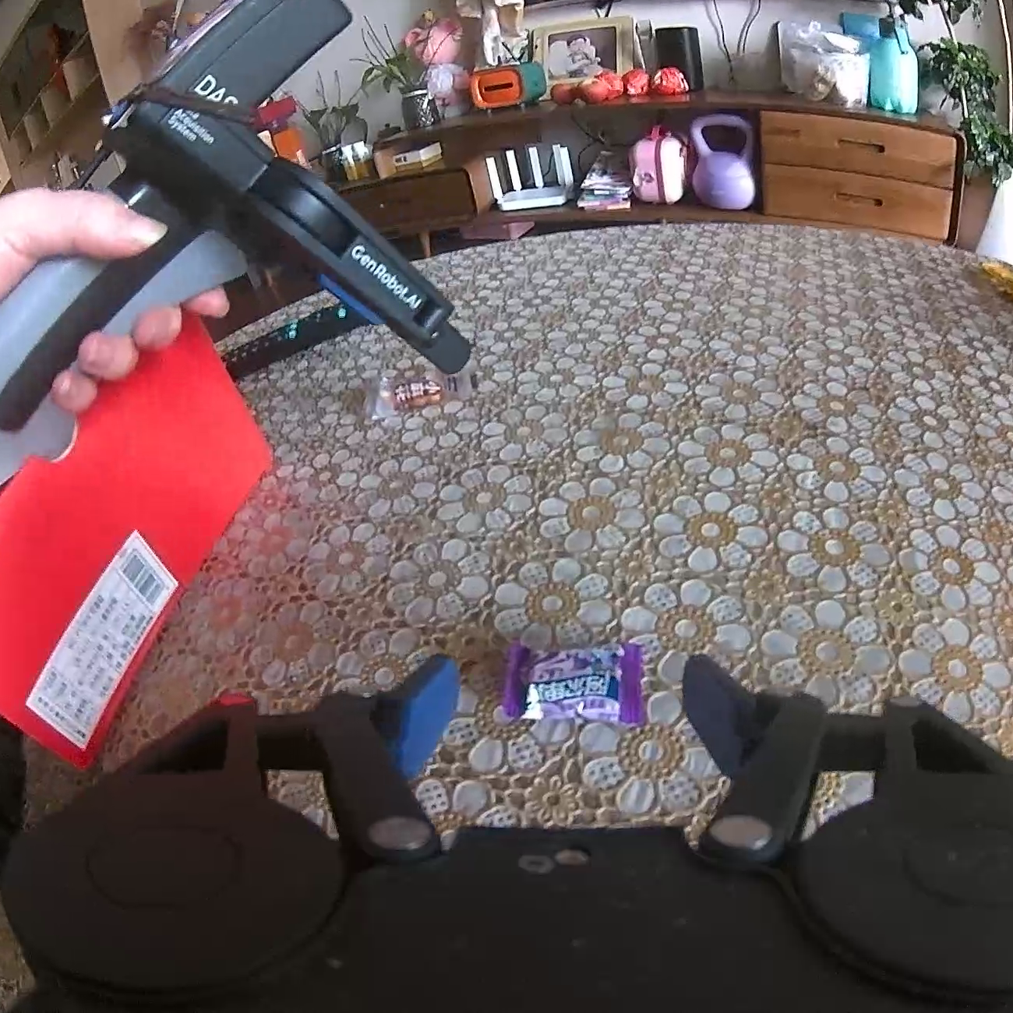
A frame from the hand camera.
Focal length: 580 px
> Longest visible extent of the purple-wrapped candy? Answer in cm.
Approximately 4.3 cm.
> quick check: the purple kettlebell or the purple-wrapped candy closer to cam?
The purple-wrapped candy.
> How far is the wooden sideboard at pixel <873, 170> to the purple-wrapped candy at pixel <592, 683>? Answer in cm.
Approximately 149.2 cm.
